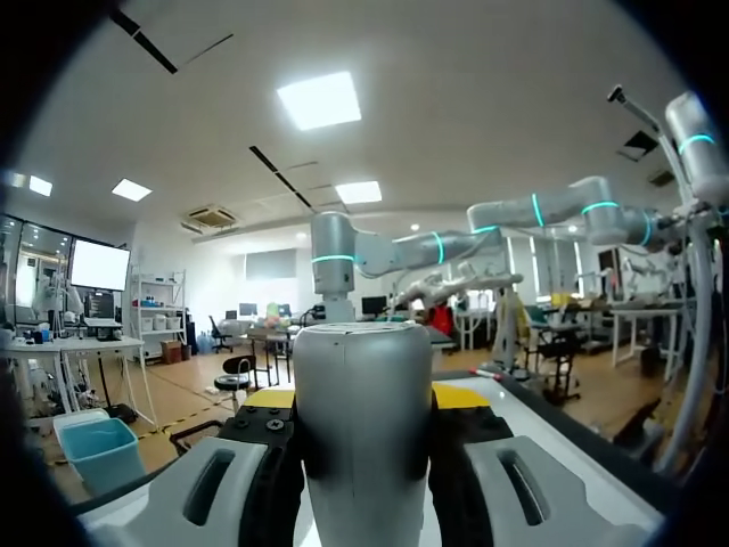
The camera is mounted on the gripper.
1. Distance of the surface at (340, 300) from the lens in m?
0.54
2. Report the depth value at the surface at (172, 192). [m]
2.37
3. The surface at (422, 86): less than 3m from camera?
Yep.
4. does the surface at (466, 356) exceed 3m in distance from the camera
Yep.
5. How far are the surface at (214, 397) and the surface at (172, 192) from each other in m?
2.78
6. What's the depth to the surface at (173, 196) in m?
2.49
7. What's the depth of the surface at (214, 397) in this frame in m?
2.06
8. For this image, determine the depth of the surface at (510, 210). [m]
0.61
